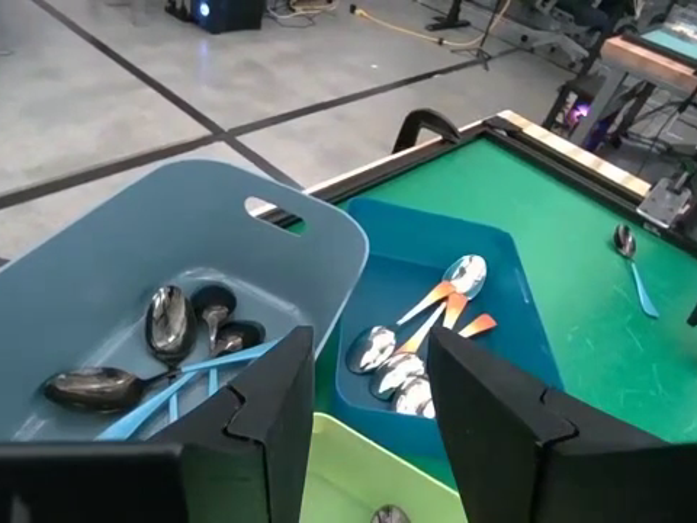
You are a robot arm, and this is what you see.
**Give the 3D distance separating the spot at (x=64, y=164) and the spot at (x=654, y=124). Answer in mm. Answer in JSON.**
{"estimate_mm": 3172}

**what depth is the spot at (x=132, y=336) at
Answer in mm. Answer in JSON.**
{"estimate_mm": 384}

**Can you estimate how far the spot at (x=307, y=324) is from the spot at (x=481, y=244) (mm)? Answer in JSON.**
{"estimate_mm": 226}

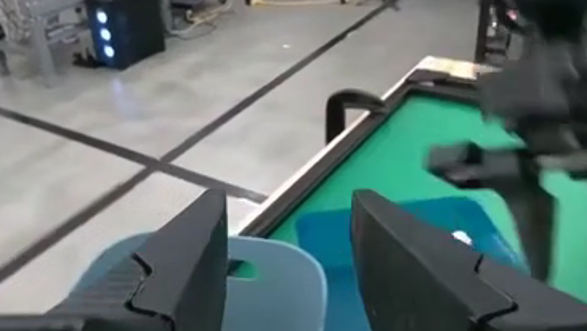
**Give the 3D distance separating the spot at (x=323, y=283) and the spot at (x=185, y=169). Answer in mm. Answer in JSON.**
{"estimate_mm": 1872}

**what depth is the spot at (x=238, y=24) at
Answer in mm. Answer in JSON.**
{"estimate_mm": 3803}

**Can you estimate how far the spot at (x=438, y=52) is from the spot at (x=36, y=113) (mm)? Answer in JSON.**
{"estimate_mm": 2336}

